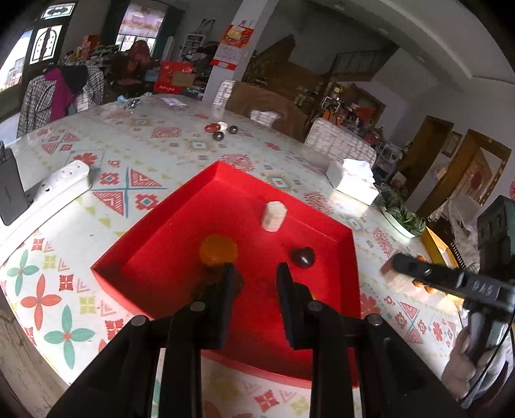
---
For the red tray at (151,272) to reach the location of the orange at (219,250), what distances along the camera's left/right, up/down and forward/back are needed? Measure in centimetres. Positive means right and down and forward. 6.1, -2.0, 1.6
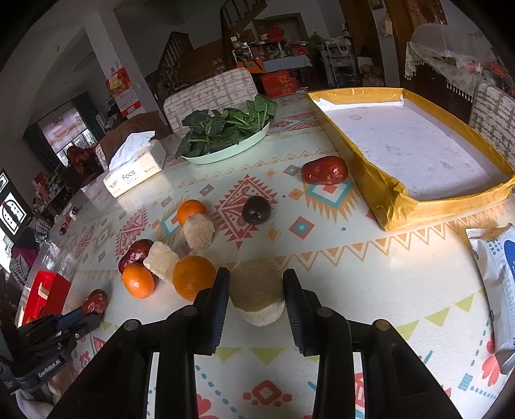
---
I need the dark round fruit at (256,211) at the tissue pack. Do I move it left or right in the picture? left
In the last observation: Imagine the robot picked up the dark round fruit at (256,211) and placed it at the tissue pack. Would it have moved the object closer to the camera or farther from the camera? farther
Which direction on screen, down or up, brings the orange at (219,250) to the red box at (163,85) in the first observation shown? up
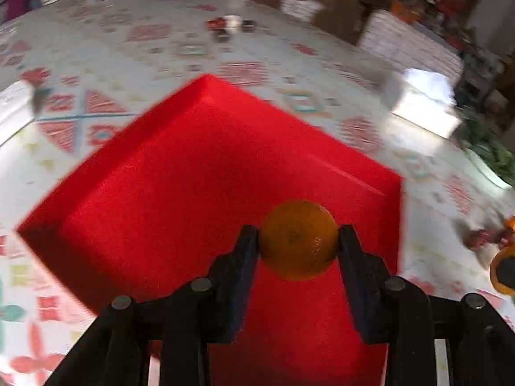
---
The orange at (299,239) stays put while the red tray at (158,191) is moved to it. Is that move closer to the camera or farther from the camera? closer
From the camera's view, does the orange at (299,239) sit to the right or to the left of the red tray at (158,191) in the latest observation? right
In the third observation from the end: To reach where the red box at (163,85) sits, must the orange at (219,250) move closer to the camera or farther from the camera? farther
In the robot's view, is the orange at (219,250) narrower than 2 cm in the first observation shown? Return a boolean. False
